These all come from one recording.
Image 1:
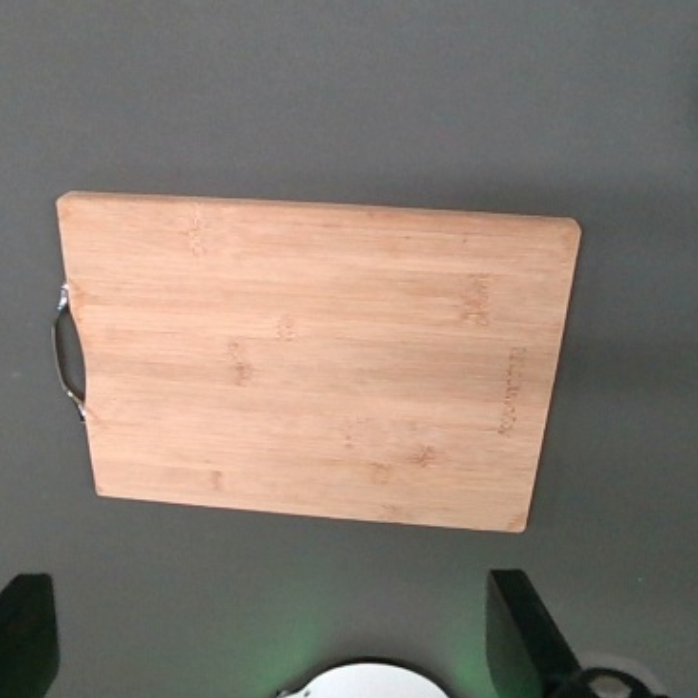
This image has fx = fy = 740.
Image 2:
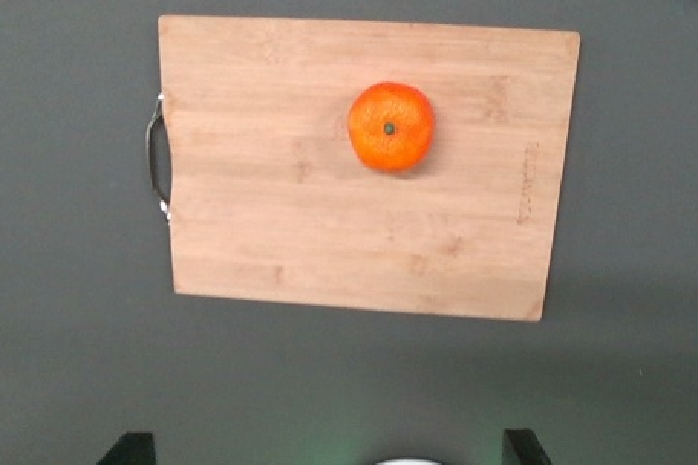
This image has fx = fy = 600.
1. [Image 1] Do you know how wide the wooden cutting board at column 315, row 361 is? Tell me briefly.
Edge to edge, the wooden cutting board at column 315, row 361 spans 12.8 inches.
